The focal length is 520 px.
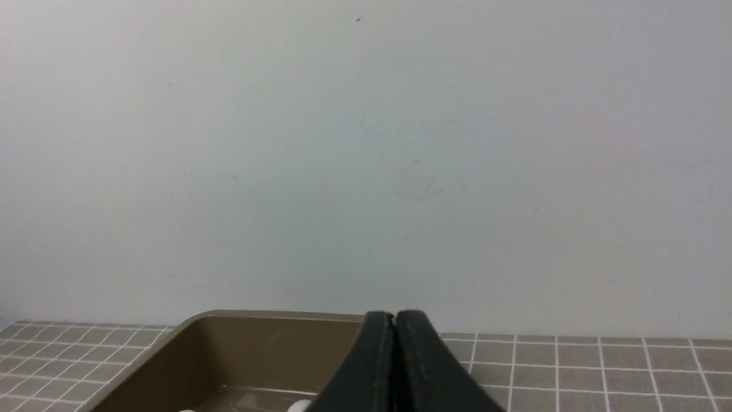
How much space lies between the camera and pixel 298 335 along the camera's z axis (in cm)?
60.2

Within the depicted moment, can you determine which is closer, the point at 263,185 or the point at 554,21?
the point at 554,21

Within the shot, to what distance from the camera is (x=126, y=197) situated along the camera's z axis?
73.0 cm

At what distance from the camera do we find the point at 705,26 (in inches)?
18.40

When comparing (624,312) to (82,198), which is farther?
(82,198)

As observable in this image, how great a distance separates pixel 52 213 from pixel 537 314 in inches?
27.87

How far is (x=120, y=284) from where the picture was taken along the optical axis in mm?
807

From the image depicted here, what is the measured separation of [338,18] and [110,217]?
0.45 meters

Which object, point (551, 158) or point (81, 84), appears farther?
point (81, 84)

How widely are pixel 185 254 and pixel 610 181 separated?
1.852 ft

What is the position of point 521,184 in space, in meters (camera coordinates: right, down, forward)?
(0.159, -0.034, 0.572)

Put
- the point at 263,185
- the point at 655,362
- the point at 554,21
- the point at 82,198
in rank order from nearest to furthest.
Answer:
the point at 554,21 → the point at 655,362 → the point at 263,185 → the point at 82,198

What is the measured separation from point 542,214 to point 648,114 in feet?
0.48

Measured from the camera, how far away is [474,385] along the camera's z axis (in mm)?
83

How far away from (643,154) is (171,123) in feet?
1.80

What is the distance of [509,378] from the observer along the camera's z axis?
23.05 inches

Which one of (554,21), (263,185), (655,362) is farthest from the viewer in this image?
(263,185)

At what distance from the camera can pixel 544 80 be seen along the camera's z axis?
1.709 ft

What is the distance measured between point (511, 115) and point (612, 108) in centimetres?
9.6

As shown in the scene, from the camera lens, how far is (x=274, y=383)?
0.64m

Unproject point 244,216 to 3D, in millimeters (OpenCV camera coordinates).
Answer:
(-176, 1, 690)

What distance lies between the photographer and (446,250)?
0.63 m

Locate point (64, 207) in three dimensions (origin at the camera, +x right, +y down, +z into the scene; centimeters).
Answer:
(-46.1, -1.2, 77.0)
